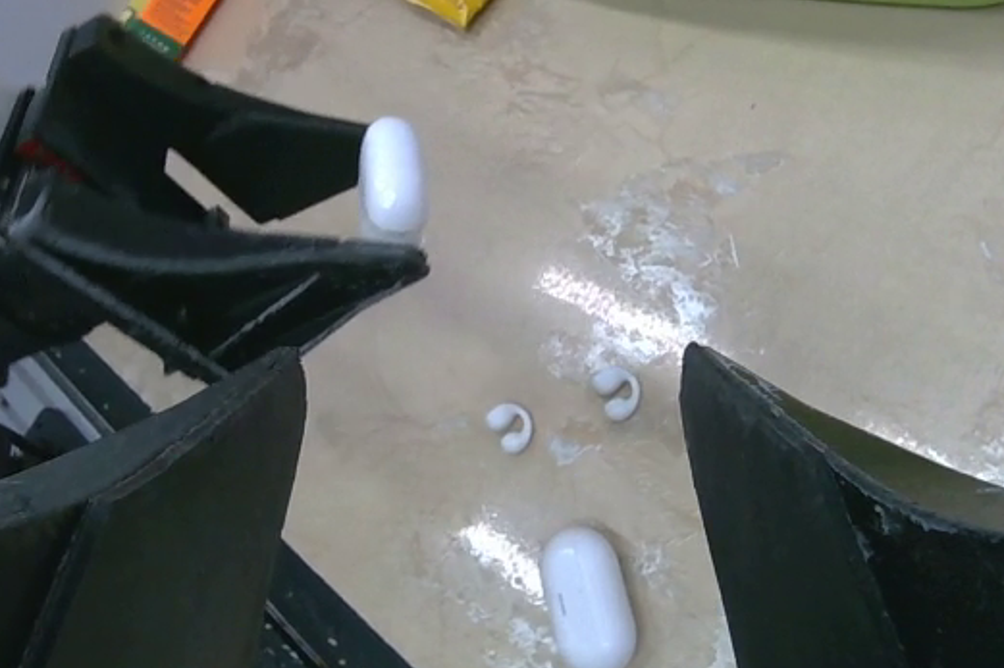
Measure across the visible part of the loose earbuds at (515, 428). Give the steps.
Physical size ≈ 2.7 cm
Endpoints: (500, 405), (527, 447)
Size in pixels = √((527 - 500)² + (447 - 405)²) = 50 px
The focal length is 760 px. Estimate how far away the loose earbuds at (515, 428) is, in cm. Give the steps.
Depth = focal length · physical size / size in pixels = 760 · 2.7 / 50 = 41.0 cm
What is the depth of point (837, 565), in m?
0.080
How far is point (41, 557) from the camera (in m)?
0.062
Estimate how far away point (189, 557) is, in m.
0.091
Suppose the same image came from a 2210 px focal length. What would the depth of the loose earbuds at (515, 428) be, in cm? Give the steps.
Depth = focal length · physical size / size in pixels = 2210 · 2.7 / 50 = 119.3 cm
